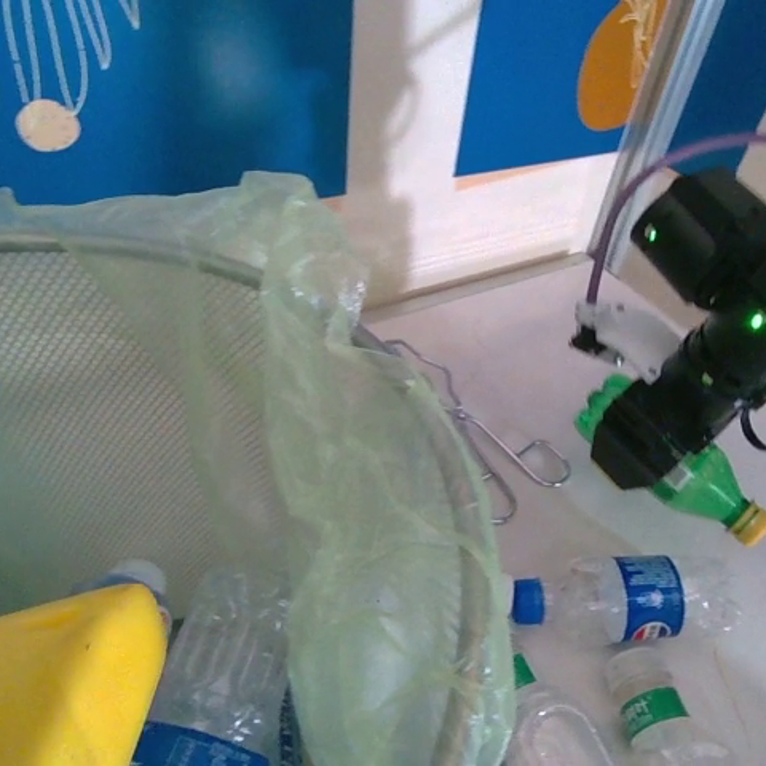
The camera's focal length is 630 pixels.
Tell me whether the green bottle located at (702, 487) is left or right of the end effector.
right
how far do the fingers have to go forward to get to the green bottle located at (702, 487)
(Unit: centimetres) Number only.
31.3
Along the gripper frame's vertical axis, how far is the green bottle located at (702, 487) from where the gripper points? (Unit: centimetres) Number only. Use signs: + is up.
-19.7
